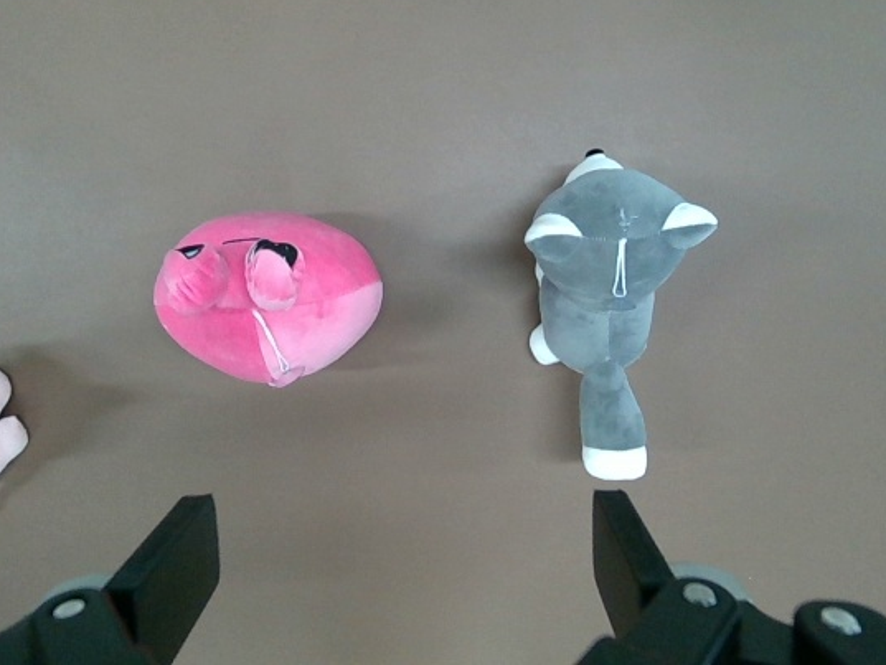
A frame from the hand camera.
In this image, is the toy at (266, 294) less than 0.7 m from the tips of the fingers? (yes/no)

yes

